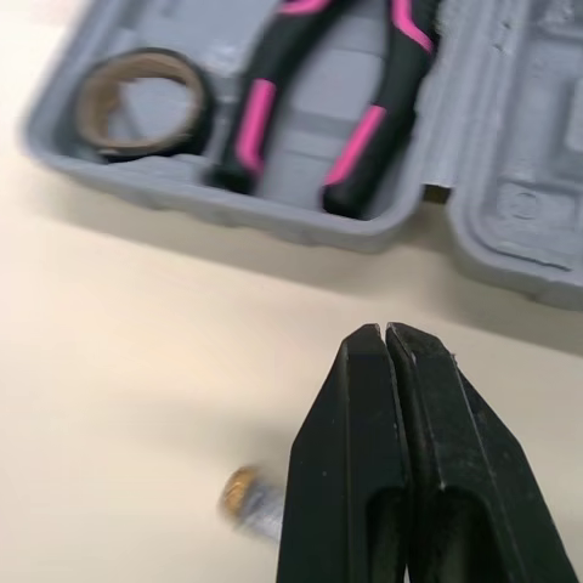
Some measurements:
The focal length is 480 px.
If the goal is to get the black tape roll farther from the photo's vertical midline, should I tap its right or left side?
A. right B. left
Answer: A. right
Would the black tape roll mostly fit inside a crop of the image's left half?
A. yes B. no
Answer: A. yes
